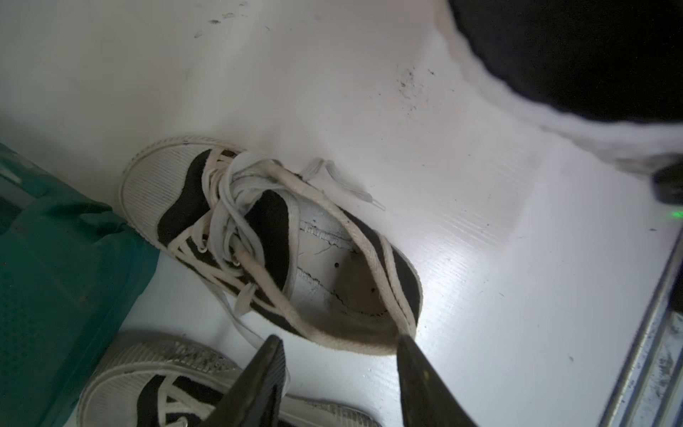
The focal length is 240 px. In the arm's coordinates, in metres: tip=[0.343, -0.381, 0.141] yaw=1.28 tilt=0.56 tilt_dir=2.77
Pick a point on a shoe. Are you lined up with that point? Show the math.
Shoe: pixel (258, 237)
Where the gripper would land: (335, 291)
Error right in the image ≈ -0.049 m
Error up in the image ≈ 0.041 m
Image right, in the arm's axes = (cos(yaw), sin(yaw)) = (cos(1.28), sin(1.28)) = (0.287, 0.958)
Image up, in the arm's axes = (-sin(yaw), cos(yaw)) = (-0.958, 0.287)
Move = error right × image right + error up × image up = -0.049 × (0.287, 0.958) + 0.041 × (-0.958, 0.287) = (-0.053, -0.035) m
Target = tip + move = (0.343, -0.381) + (-0.053, -0.035) = (0.290, -0.416) m
Distance to move = √((-0.053)² + (-0.035)²) = 0.064 m
Lined up (within 0.02 m)? 0.064 ≥ 0.02, so no
